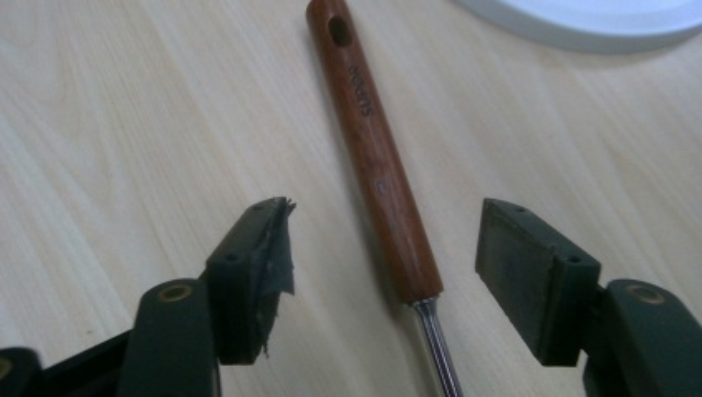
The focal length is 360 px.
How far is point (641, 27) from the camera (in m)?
0.156
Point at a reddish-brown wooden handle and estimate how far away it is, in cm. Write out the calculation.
Position in the image: (373, 157)
Edge pixels: (351, 155), (392, 142)
Span in the image = √((392 - 351)² + (155 - 142)²) = 43 px
Real span ≈ 1.5 cm
Distance from the camera = focal length × real span / span in the image = 360 × 1.5 / 43 = 12.6 cm
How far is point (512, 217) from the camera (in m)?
0.086
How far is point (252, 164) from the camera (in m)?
0.143
